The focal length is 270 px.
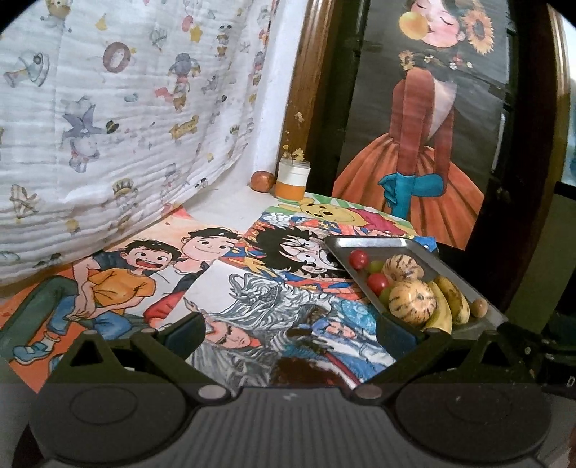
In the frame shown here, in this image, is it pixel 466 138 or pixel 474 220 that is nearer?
pixel 466 138

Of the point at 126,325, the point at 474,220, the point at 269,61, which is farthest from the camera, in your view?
the point at 474,220

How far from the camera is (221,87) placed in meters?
0.40

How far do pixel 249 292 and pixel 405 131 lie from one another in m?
0.84

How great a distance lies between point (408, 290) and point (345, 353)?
9.4 cm

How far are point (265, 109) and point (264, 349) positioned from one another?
2.280 ft

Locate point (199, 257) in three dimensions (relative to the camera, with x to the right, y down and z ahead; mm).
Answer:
(-115, 29, 335)

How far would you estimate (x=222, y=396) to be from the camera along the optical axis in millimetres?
55

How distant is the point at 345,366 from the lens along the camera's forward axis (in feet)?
0.62

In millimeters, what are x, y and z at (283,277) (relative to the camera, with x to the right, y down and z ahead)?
(-6, 53, 321)

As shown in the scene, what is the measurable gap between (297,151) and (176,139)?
319mm

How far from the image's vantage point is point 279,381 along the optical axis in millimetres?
169

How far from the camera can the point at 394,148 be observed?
87.0 centimetres

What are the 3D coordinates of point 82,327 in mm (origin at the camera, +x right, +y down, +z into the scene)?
(-174, 76, 167)

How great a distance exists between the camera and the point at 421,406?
46 millimetres

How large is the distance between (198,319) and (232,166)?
22.00 inches

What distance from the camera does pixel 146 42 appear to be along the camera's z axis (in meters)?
0.21

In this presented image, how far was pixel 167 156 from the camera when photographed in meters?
0.33

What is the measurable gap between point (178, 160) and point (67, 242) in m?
0.21

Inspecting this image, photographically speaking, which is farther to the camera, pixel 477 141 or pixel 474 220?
pixel 474 220

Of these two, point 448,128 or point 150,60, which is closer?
point 150,60

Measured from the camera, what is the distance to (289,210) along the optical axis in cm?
62.5

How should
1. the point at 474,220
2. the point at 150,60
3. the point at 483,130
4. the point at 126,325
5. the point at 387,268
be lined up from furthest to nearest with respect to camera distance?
the point at 474,220 → the point at 483,130 → the point at 387,268 → the point at 150,60 → the point at 126,325
